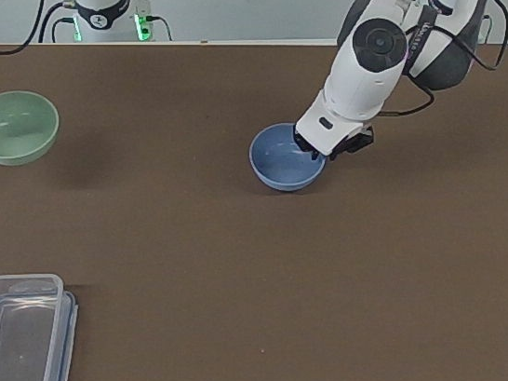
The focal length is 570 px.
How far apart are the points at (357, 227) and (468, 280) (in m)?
0.200
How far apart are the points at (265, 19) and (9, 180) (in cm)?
118.5
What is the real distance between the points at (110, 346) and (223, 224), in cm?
26.5
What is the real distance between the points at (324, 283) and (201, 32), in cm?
132.7
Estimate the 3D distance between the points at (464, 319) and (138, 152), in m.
0.642
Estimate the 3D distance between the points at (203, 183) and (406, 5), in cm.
48.4
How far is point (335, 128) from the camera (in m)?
0.806
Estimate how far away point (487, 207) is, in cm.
101.8
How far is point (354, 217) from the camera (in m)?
1.006
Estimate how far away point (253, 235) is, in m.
0.978
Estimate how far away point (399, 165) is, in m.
1.072
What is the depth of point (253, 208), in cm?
101.1
